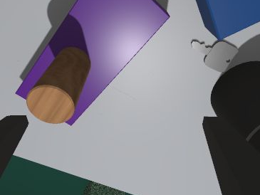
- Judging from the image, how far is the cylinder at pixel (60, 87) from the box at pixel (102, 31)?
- It comes to 7.1 cm.
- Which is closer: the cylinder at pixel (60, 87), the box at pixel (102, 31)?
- The cylinder is closest.
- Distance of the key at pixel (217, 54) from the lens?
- Its depth is about 21.4 cm.
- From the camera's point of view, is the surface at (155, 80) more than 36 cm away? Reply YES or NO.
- NO
